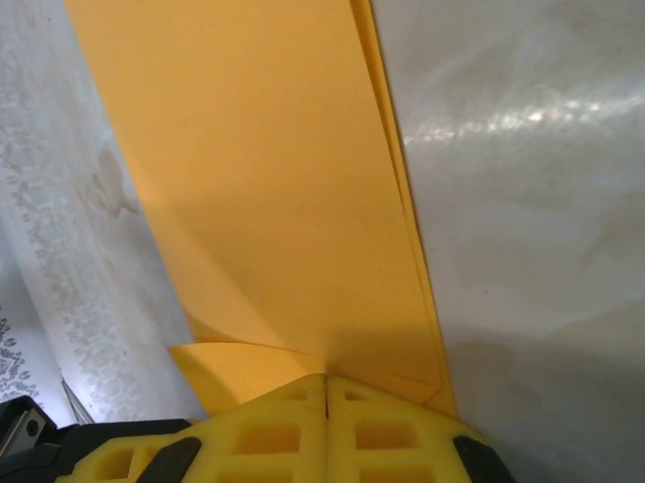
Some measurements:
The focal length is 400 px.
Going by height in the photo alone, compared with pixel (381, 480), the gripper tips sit higher.
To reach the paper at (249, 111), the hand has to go left.
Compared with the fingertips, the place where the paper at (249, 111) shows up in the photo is higher.
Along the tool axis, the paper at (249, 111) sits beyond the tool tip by 0.7 inches.
